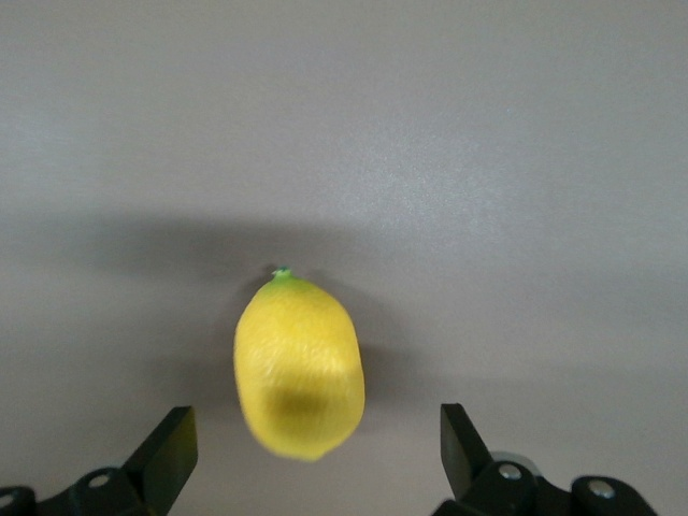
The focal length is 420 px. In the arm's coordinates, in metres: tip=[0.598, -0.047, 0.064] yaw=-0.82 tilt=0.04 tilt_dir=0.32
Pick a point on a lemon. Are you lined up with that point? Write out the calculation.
Lemon: at (297, 355)
Where the gripper would land: (320, 395)
Offset right in the image ≈ -0.010 m
Offset up in the image ≈ 0.016 m
Image right, in the arm's axes = (cos(yaw), sin(yaw)) = (cos(-0.82), sin(-0.82)) = (0.682, -0.731)
Image up, in the arm's axes = (-sin(yaw), cos(yaw)) = (0.731, 0.682)
Move = offset right × image right + offset up × image up = -0.010 × (0.682, -0.731) + 0.016 × (0.731, 0.682) = (0.005, 0.018) m
Goal = tip + move = (0.598, -0.047) + (0.005, 0.018) = (0.603, -0.029) m
Distance to move = √(0.005² + 0.018²) = 0.019 m
Lined up (within 0.02 m)? 0.019 < 0.02, so yes
